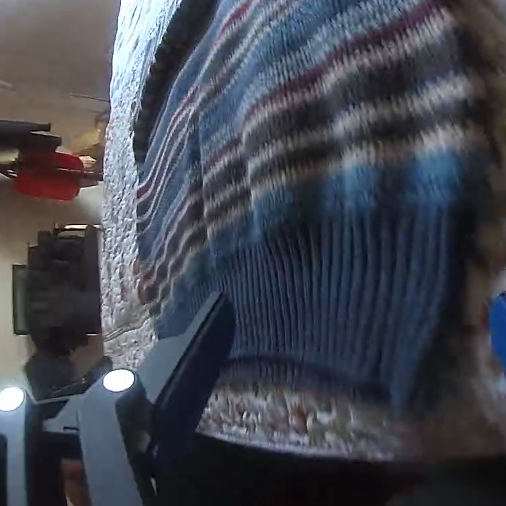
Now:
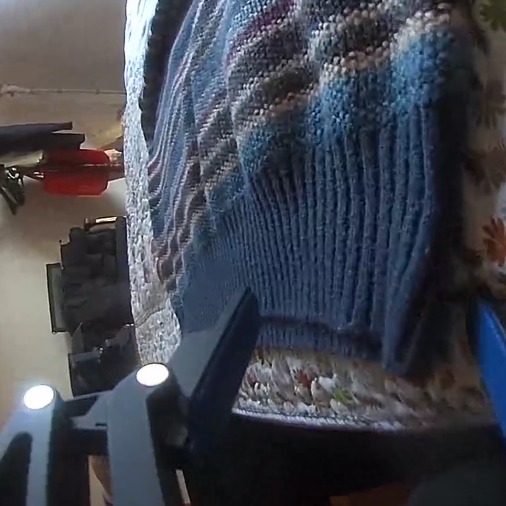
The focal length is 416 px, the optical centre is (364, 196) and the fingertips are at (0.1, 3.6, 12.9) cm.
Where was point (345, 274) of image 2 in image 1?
[357, 331]
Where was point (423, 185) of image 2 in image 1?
[437, 271]
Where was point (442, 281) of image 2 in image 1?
[442, 346]
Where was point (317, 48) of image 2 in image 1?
[345, 127]
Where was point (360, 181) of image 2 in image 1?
[378, 255]
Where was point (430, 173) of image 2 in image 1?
[444, 263]
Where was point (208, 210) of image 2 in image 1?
[208, 248]
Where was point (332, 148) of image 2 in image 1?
[353, 223]
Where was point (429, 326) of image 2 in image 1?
[429, 380]
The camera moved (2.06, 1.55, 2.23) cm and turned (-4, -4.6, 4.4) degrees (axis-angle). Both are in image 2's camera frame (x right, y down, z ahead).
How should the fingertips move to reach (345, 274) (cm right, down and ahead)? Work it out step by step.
In image 1: (357, 331)
Lens distortion: small
Corrected for the turn = (357, 331) rotated by (4, 4.6, -4.4) degrees = (399, 299)
Disparity in x = 399 - 345 = 54 px
Pixels from centre = 399 - 364 = 35 px
Depth = (focal length * move right - pixels from centre * move ahead) / disparity = (416 * 2.06 - 35 * 2.23) / 54 = (856.96 - 78.05) / 54 = 778.91 / 54 = 14.4 cm
Right of the camera = (x - centre x) * depth / focal length = (345 - 364) * 14.4 / 416 = -0.7 cm
Down from the camera = (y - centre y) * depth / focal length = (274 - 196) * 14.4 / 416 = 2.7 cm
From the fingertips = (right, down, depth) - fingertips = (-0.7, 2.7, 14.4) - (0.1, 3.6, 12.9) = (-0.8, -0.9, 1.5) cm
Between the fingers? no
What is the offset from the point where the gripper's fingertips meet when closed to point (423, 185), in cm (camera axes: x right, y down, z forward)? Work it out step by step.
In image 1: (437, 271)
Lens distortion: small
Corrected for the turn = (437, 271) rotated by (4, 4.6, -4.4) degrees = (476, 235)
Disparity in x = 476 - 423 = 53 px
Pixels from centre = 476 - 364 = 112 px
Depth = (focal length * move right - pixels from centre * move ahead) / disparity = (416 * 2.06 - 112 * 2.23) / 53 = (856.96 - 249.76) / 53 = 607.2 / 53 = 11.5 cm
Right of the camera = (x - centre x) * depth / focal length = (423 - 364) * 11.5 / 416 = 1.6 cm
Down from the camera = (y - centre y) * depth / focal length = (185 - 196) * 11.5 / 416 = -0.3 cm
From the fingertips = (right, down, depth) - fingertips = (1.6, -0.3, 11.5) - (0.1, 3.6, 12.9) = (1.5, -3.9, -1.4) cm
Between the fingers? no
